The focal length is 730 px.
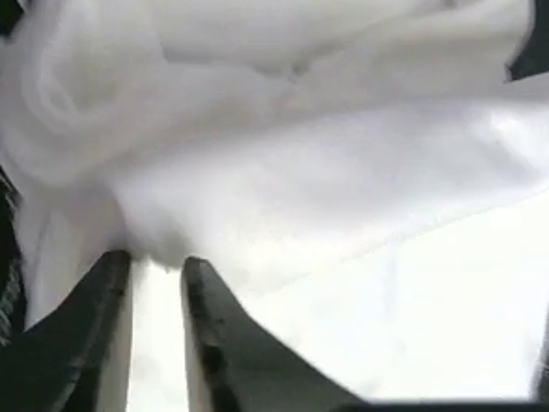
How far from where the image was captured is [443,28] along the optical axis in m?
0.281

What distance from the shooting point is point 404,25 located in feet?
0.890

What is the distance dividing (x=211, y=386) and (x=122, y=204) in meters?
0.091

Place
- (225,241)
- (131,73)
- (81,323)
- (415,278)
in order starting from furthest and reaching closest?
(415,278) → (131,73) → (225,241) → (81,323)

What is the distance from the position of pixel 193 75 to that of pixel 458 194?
0.085 m

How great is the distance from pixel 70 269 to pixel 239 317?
0.102m

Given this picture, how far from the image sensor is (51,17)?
189 millimetres

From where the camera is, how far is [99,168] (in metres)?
0.188

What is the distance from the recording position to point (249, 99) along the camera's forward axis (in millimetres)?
229

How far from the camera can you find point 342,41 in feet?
0.849

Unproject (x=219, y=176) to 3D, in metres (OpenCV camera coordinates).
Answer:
(-0.014, -0.007, 0.177)

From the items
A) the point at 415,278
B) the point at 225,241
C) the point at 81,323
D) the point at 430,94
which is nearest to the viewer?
the point at 81,323

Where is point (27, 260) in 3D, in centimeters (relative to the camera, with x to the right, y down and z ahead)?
(-7.3, 1.6, 20.9)

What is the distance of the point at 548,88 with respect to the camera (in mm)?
247

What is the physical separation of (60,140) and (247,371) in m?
0.125

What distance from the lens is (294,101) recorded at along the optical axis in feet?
0.793

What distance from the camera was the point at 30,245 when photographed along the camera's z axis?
0.676 ft

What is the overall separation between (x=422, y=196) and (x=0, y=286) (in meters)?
0.124

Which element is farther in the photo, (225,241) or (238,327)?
(225,241)

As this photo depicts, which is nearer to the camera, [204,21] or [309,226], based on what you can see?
[309,226]

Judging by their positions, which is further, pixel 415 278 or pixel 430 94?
pixel 415 278

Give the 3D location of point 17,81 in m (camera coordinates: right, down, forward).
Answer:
(-0.069, -0.034, 0.189)

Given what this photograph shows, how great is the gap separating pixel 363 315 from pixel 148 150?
0.135 meters
